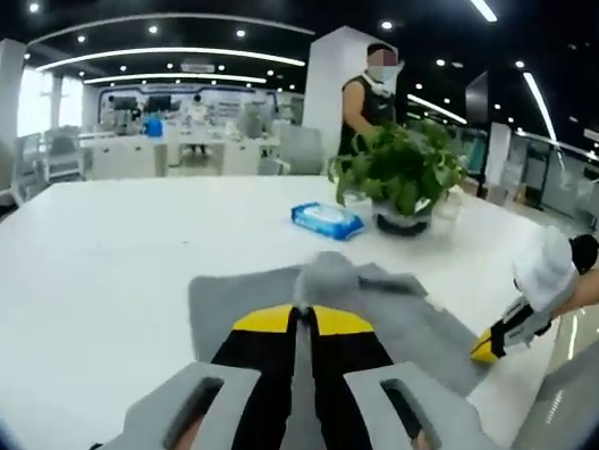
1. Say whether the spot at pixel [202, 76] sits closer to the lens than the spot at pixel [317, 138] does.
nope
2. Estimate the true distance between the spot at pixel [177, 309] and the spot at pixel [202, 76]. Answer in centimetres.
594.8 cm
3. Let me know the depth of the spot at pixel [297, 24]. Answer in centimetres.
286.6 cm
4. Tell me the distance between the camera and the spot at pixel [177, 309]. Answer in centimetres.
29.4 cm
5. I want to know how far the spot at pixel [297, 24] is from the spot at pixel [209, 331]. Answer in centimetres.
420.6 cm
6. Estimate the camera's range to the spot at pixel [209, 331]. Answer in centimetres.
27.2 cm
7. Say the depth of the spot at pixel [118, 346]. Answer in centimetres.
20.6 cm
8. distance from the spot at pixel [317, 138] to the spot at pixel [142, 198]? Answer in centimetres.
211.0 cm
